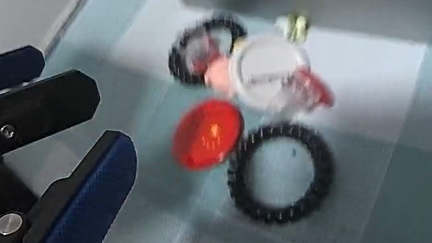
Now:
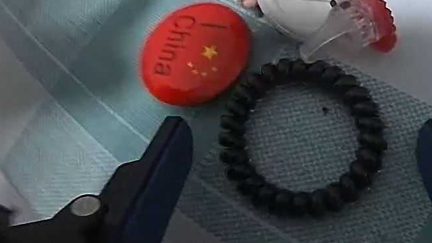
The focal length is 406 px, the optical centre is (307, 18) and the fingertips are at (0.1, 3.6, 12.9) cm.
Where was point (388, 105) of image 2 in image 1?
[334, 141]
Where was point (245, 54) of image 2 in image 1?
[238, 127]
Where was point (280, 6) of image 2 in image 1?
[250, 92]
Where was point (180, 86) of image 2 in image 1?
[200, 157]
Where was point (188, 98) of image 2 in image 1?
[206, 163]
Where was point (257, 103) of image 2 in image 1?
[249, 156]
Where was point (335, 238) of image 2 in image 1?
[311, 234]
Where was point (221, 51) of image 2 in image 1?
[222, 129]
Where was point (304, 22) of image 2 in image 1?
[267, 99]
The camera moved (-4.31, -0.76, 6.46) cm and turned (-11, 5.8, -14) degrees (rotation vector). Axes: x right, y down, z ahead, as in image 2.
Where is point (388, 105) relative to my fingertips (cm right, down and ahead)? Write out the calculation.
In image 1: (334, 141)
Lens distortion: small
Without the rotation = (334, 141) rotated by (11, -5.8, 14) degrees = (273, 58)
Shift in x = 273 - 388 = -115 px
Pixels from centre = 273 - 307 = -34 px
Depth = (focal length * move right - pixels from centre * move ahead) / shift = (406 * (-4.31) - (-34) * 6.46) / (-115) = (-1749.86 - (-219.64)) / (-115) = -1530.22 / (-115) = 13.3 cm
Right of the camera ~ 2.7 cm
Down from the camera ~ 3.0 cm
From the fingertips = (right, down, depth) - fingertips = (2.7, 3.0, 13.3) - (0.1, 3.6, 12.9) = (2.6, -0.6, 0.4) cm
Between the fingers? maybe
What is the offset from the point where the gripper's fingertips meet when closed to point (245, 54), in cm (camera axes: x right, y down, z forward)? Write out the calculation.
In image 1: (238, 127)
Lens distortion: too large to triangulate
Estimated depth ~ 13.8 cm
Right of the camera = (x - centre x) * depth / focal length = (245 - 307) * 13.8 / 406 = -2.1 cm
Down from the camera = (y - centre y) * depth / focal length = (54 - 18) * 13.8 / 406 = 1.2 cm
From the fingertips = (right, down, depth) - fingertips = (-2.1, 1.2, 13.8) - (0.1, 3.6, 12.9) = (-2.2, -2.4, 0.9) cm
Between the fingers? no
